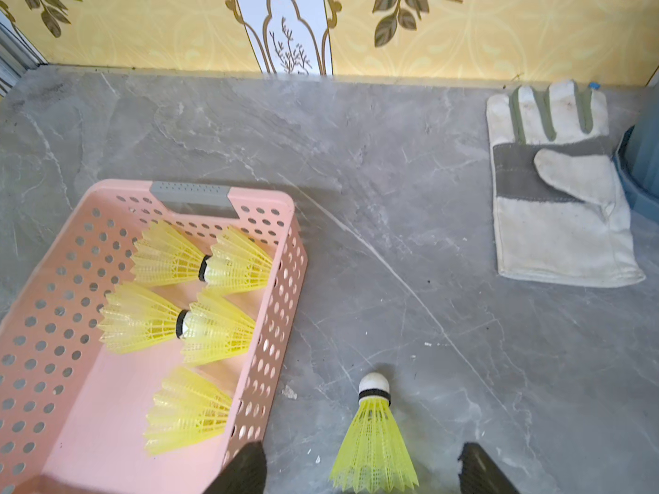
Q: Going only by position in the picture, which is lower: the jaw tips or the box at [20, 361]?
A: the jaw tips
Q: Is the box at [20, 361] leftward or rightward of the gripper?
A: left
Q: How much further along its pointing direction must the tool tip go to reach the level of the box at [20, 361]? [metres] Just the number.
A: 0.140
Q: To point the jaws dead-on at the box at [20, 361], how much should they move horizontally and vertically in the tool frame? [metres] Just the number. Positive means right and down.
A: -0.280, 0.083
